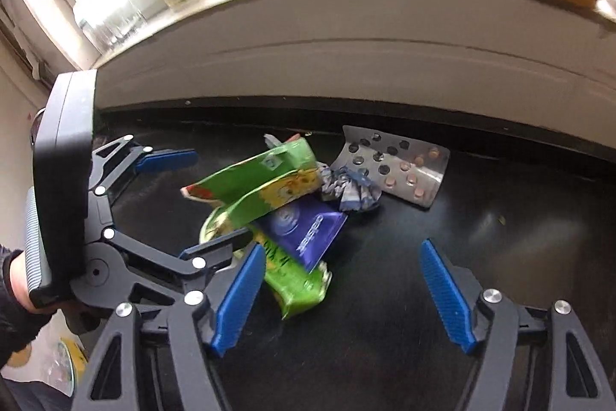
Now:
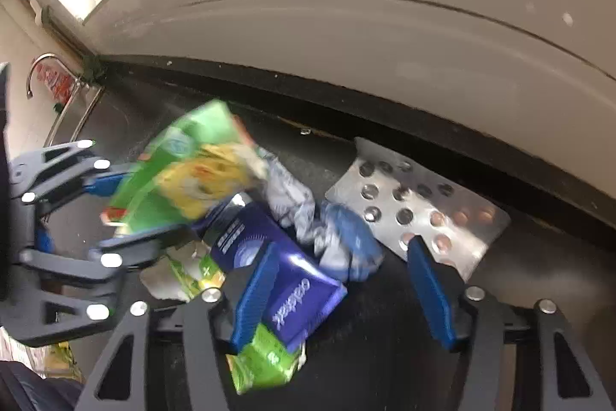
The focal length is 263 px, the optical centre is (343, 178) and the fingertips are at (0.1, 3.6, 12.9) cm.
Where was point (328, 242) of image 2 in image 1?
[344, 187]
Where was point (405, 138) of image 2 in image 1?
[374, 118]
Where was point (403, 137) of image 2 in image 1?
[373, 117]
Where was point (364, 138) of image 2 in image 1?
[348, 125]
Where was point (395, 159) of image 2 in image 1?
[369, 134]
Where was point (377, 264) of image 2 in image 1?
[377, 198]
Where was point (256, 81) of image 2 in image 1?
[270, 103]
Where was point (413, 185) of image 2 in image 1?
[384, 149]
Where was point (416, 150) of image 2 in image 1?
[381, 126]
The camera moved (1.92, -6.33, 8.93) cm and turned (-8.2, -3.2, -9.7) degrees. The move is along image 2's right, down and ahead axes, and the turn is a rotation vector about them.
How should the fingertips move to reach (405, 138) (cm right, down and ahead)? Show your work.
In image 1: (374, 118)
Lens distortion: small
With the camera's turn undone = (374, 118) rotated by (8.2, 3.2, 9.7) degrees = (404, 84)
Parallax in y = 84 - 138 = -54 px
Pixels from centre = 84 - 178 = -94 px
Depth = (focal length · move down - pixels from centre · move ahead) / parallax = (263 · (-6.33) - (-94) · 8.93) / (-54) = (-1664.79 - (-839.42)) / (-54) = -825.37 / (-54) = 15.3 cm
Right of the camera = (x - centre x) · depth / focal length = (405 - 343) · 15.3 / 263 = 3.6 cm
Down from the camera = (y - centre y) · depth / focal length = (138 - 178) · 15.3 / 263 = -2.3 cm
Offset = (right, down, depth) - fingertips = (3.6, -2.3, 15.3) - (0.1, 3.6, 12.9) = (3.5, -5.9, 2.4) cm
If I closed now, would that point be between the fingertips? no
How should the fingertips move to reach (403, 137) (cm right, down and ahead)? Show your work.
In image 1: (373, 117)
Lens distortion: small
With the camera's turn undone = (373, 117) rotated by (8.2, 3.2, 9.7) degrees = (403, 83)
Parallax in y = 83 - 137 = -54 px
Pixels from centre = 83 - 178 = -95 px
Depth = (focal length · move down - pixels from centre · move ahead) / parallax = (263 · (-6.33) - (-95) · 8.93) / (-54) = (-1664.79 - (-848.35)) / (-54) = -816.44 / (-54) = 15.1 cm
Right of the camera = (x - centre x) · depth / focal length = (403 - 343) · 15.1 / 263 = 3.4 cm
Down from the camera = (y - centre y) · depth / focal length = (137 - 178) · 15.1 / 263 = -2.4 cm
Offset = (right, down, depth) - fingertips = (3.4, -2.4, 15.1) - (0.1, 3.6, 12.9) = (3.3, -6.0, 2.2) cm
If I closed now, would that point be between the fingertips? no
